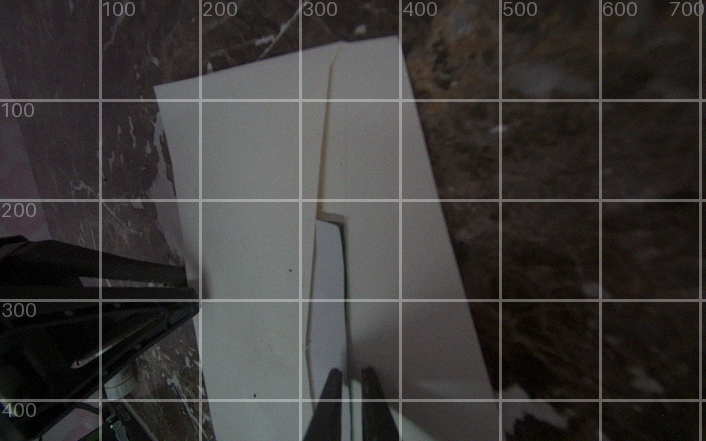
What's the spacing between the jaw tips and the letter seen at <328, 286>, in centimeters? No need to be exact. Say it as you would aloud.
three centimetres
